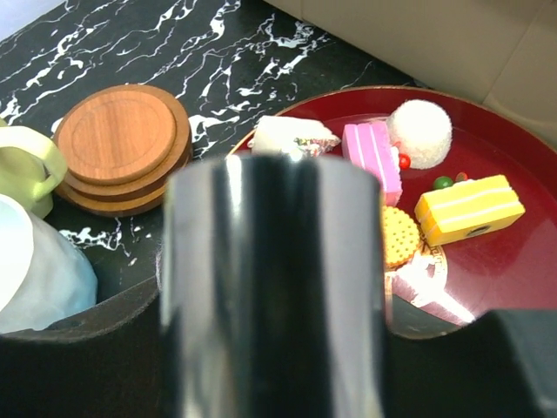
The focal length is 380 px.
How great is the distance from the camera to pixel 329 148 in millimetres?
315

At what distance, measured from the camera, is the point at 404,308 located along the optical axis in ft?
0.279

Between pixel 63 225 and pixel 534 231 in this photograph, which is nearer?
pixel 534 231

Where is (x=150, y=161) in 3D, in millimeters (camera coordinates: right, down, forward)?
(-95, -35, 280)

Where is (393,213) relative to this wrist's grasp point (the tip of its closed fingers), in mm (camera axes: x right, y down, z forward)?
(92, -16, 131)

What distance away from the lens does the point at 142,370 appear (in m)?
0.074

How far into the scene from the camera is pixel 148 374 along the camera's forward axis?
3.03 inches

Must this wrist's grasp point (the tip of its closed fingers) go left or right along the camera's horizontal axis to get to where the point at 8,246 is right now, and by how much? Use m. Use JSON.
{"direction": "left", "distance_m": 0.142}

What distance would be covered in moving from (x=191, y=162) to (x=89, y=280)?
127 millimetres

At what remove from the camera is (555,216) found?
28.8cm

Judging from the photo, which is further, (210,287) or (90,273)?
(90,273)

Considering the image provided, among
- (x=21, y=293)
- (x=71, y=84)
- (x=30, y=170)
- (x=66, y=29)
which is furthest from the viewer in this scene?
(x=66, y=29)

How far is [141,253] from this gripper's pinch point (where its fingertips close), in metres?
0.175

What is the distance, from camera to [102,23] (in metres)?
0.420

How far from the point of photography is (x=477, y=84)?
11.97 inches

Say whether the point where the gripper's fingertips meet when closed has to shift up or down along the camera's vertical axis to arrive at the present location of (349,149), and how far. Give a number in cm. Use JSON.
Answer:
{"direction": "up", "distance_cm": 6.5}

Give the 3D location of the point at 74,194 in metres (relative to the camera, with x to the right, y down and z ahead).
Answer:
(-0.155, -0.011, 0.287)

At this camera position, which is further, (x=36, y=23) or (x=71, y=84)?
(x=36, y=23)

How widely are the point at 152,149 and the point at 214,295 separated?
0.741ft

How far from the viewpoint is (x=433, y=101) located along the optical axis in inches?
12.68

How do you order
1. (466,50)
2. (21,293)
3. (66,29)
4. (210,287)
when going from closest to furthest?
(210,287), (21,293), (466,50), (66,29)

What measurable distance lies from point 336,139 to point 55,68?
0.302m

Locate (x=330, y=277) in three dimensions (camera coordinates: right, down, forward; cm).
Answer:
(1.2, 1.5, 8.4)

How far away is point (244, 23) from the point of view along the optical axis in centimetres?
41.0

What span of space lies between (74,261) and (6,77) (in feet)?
0.873

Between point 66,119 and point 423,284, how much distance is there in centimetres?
30.5

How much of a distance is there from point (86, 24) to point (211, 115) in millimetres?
204
